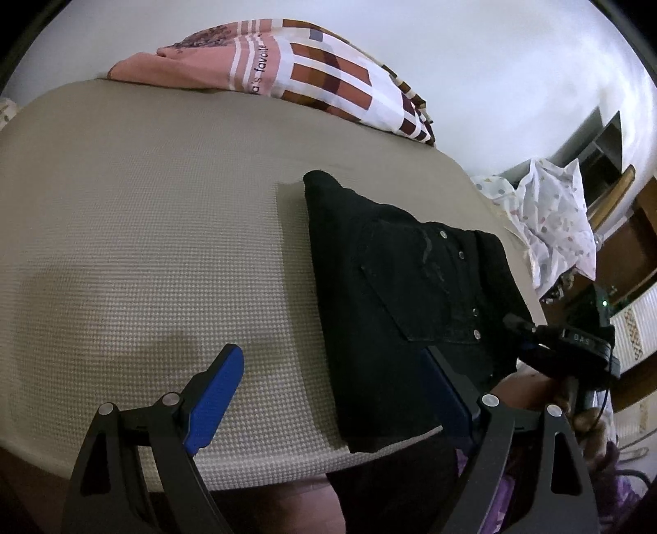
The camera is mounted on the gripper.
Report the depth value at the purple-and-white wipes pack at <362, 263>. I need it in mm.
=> not in frame
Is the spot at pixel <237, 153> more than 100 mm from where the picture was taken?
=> yes
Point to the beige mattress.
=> <164, 230>
